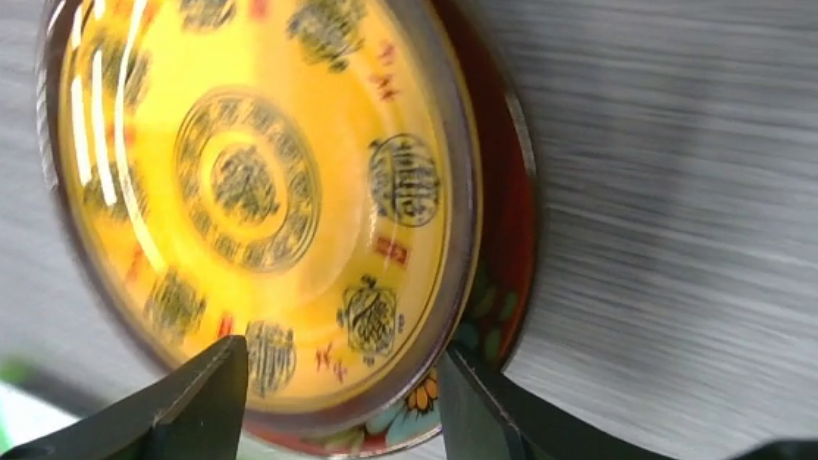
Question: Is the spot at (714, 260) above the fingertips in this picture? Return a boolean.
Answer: True.

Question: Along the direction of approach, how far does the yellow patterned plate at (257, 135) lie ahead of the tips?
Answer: 1.9 in.

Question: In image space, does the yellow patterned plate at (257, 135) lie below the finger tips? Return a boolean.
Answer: False.

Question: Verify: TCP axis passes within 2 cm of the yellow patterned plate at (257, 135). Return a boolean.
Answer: False

